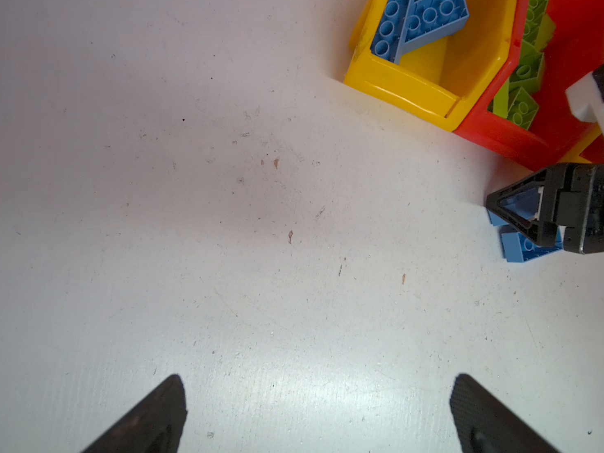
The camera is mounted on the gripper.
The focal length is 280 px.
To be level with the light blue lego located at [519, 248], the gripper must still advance 19 cm.
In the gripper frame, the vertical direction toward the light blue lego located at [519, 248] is down.
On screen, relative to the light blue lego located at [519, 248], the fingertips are lower.
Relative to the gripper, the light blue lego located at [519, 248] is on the right.
